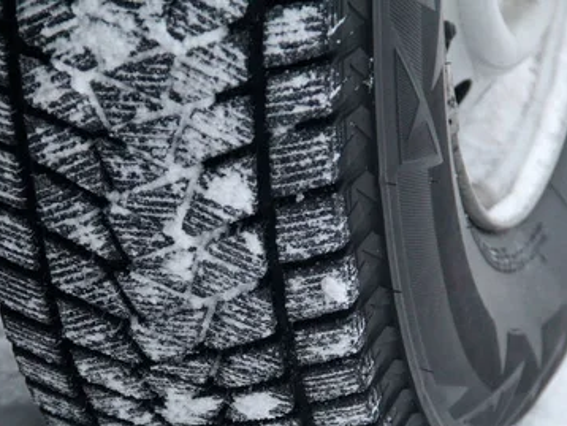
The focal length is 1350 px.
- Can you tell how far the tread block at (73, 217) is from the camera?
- 58.7 cm
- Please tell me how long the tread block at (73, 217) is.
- 5.0 cm
